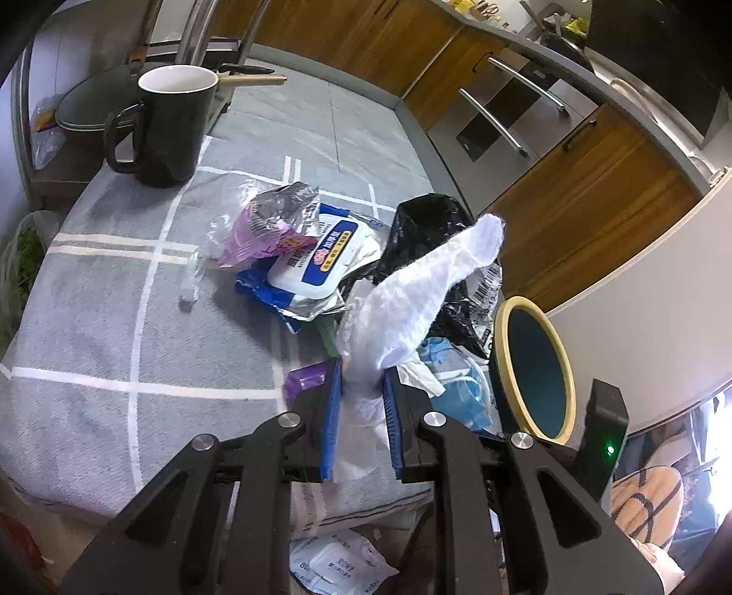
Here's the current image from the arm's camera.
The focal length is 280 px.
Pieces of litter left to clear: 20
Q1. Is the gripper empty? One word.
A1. No

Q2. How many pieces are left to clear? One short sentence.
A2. There are 20 pieces of litter left to clear.

Q3. Looking at this photo, what's the depth of the point at (546, 216) (centimetres)? Return JSON.
A3. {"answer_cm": 62.4}

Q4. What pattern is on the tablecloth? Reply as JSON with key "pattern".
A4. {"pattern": "crossing white stripes on grey"}

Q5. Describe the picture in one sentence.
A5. A black gripper holds a crumpled white tissue over a cloth-covered table with a dark mug, wrappers and other litter, with kitchen cabinets behind.

Q6. What's the camera's distance to the point at (368, 146) (centimetres)? Return JSON.
A6. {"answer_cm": 99.1}

Q7. Measured from the camera, is the point at (250, 353) farther than the floppy white tissue at (421, 293)? Return JSON.
A7. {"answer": true}

Q8. Depth reading at the point at (248, 288) (centimetres)? Return JSON.
A8. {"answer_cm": 19.3}

